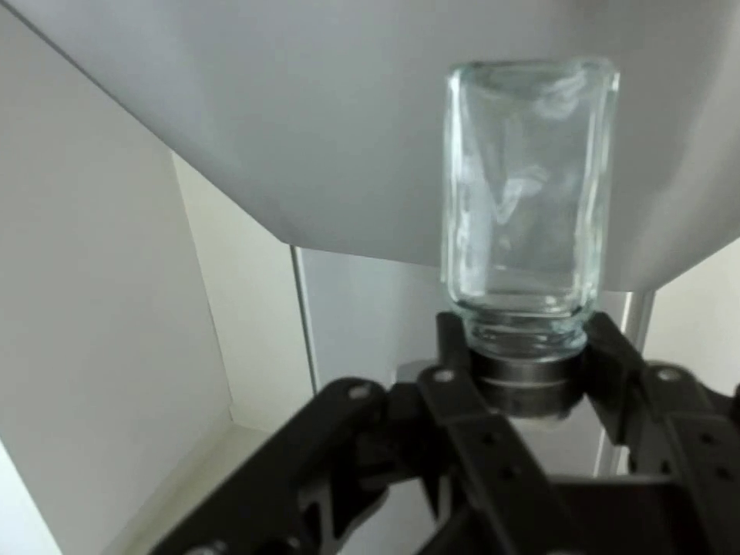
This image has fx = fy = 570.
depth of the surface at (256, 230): 74.2 cm
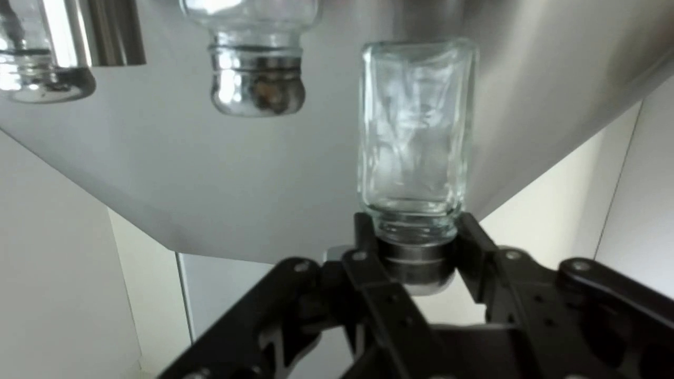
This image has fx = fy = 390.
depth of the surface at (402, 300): 9.5 cm
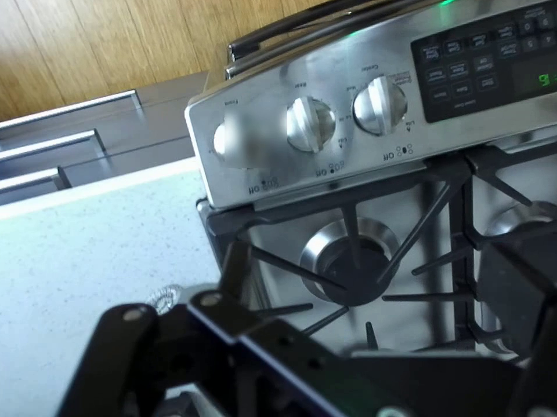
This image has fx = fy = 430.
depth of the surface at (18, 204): 46.2 cm
